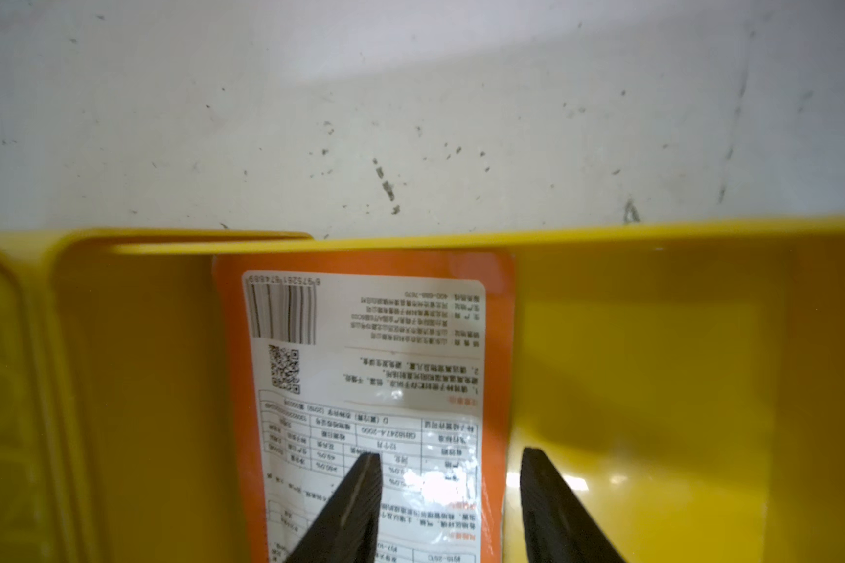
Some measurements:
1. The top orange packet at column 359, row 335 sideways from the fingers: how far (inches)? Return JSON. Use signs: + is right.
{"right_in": -1.2}
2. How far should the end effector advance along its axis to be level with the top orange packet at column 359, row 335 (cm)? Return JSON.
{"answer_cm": 3.2}
